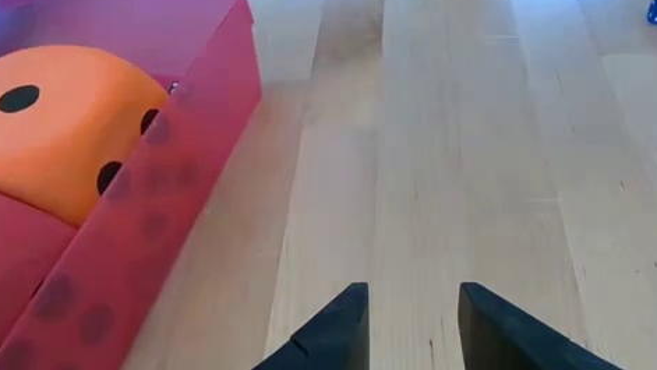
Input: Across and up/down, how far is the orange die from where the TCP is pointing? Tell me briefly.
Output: Roughly 0.138 metres to the left and 0.031 metres up.
